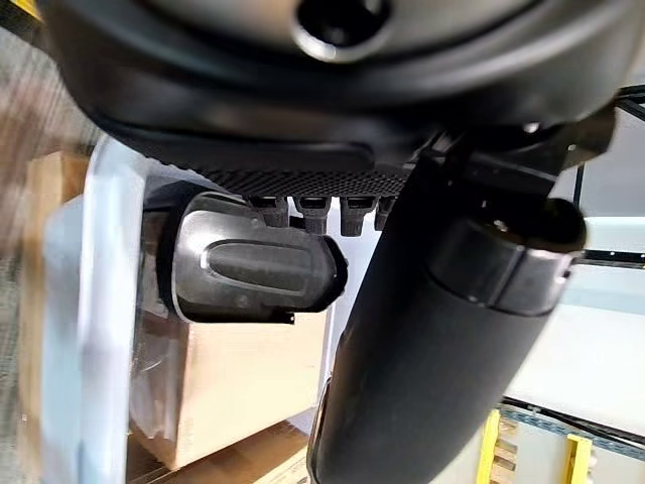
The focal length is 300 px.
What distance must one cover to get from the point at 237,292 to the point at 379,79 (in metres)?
0.327

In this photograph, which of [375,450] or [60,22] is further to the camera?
[375,450]

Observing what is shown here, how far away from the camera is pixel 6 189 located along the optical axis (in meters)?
0.444

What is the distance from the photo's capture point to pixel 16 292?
0.446 m

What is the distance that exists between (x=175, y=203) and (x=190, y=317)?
0.111m

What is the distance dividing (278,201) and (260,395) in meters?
0.340

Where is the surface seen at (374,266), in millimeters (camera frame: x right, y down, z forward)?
(7, 2, 54)

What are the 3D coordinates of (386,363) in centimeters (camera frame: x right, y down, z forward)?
(0.8, 1.8, 5.1)

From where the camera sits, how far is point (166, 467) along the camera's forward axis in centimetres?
32.8

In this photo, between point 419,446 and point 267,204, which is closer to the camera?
point 419,446

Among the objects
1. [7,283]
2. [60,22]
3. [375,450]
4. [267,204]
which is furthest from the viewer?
[7,283]

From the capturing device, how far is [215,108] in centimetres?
4.5

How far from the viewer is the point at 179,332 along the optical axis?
1.034 feet

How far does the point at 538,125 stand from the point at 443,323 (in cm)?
3.4

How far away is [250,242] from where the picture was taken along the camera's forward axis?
1.096 ft

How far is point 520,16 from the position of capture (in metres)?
0.036

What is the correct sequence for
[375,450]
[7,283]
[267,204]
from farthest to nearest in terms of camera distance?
[7,283] > [267,204] > [375,450]

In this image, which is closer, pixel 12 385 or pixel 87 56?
pixel 87 56

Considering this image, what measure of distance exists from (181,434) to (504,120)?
1.279 ft

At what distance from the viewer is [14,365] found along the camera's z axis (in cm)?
45.4

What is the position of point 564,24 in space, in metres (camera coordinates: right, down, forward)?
(0.027, -0.027, 0.035)

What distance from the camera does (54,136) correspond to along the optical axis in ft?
1.569

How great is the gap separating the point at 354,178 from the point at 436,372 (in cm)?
5.5
